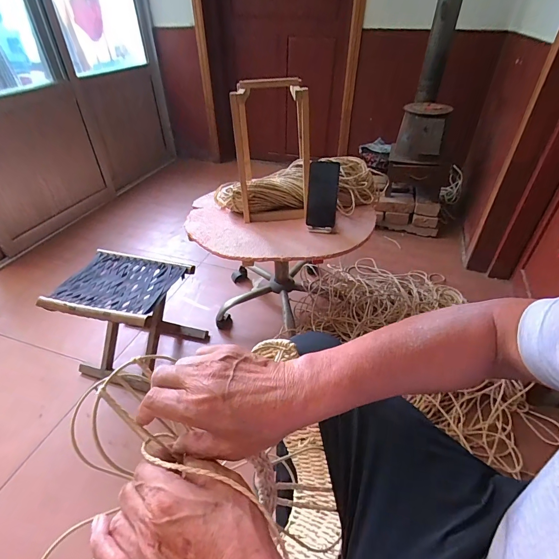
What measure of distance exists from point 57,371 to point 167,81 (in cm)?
165.9

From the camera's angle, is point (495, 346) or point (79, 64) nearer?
point (495, 346)

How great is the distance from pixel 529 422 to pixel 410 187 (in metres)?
1.15

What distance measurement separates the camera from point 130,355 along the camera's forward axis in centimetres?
106.8

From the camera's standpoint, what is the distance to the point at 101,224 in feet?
5.67

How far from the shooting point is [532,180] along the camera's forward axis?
1.15m

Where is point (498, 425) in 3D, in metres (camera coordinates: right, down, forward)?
(0.560, 0.373, 0.867)

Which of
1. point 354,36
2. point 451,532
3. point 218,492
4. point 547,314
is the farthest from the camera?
point 354,36

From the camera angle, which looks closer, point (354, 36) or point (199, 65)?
point (354, 36)

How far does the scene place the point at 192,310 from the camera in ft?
4.08

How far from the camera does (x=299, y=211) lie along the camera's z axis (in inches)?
38.03

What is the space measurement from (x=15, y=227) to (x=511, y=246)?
201.7 centimetres

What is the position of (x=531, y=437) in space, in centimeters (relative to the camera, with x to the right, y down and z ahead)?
(65.8, 41.3, 88.4)

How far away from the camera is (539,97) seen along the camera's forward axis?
113.2 cm

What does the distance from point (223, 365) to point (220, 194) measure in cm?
76.3

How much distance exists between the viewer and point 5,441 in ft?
2.84

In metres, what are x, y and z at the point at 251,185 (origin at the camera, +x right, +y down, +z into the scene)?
(-0.077, -0.256, 0.917)

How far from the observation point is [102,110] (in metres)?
1.67

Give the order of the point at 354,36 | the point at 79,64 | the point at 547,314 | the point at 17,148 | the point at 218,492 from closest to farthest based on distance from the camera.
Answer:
the point at 218,492
the point at 547,314
the point at 354,36
the point at 17,148
the point at 79,64

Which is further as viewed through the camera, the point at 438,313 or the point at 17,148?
the point at 17,148

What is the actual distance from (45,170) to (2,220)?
28.9 cm

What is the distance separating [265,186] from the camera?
0.93 m

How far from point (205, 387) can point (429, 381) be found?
229 millimetres
